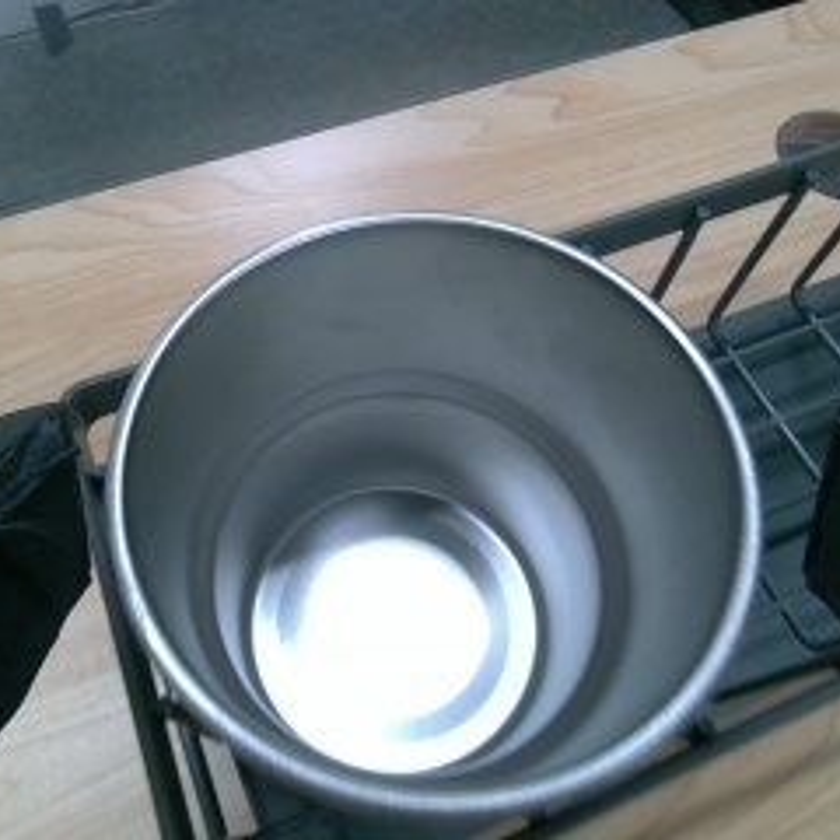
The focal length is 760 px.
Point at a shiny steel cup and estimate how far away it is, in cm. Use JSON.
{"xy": [432, 383], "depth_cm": 12.5}
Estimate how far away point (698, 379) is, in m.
0.101
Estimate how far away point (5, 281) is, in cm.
26.7
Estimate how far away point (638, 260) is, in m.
0.269
